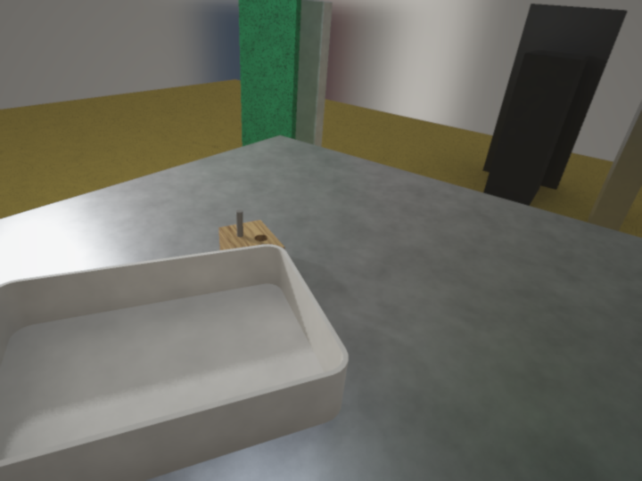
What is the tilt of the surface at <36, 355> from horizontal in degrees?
0°.

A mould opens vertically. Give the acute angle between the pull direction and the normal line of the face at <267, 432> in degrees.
90°.

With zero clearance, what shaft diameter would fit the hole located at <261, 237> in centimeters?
2.0cm.

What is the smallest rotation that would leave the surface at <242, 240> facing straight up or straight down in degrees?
1°.

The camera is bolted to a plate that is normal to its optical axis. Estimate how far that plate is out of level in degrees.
60°.

